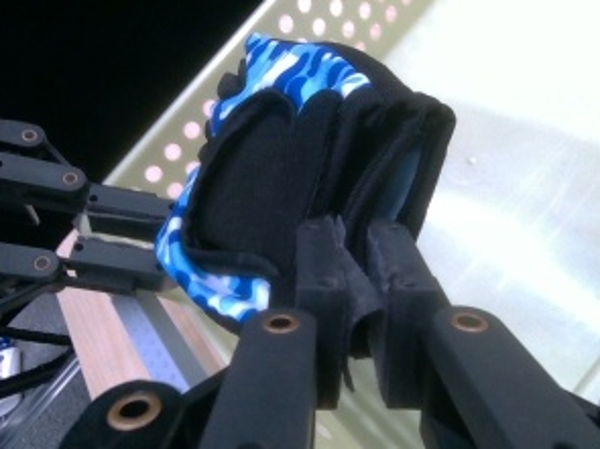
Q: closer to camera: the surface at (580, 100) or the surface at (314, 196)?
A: the surface at (314, 196)
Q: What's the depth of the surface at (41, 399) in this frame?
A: 1421mm
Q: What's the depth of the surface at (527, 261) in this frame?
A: 184mm
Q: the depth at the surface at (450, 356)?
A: 63mm
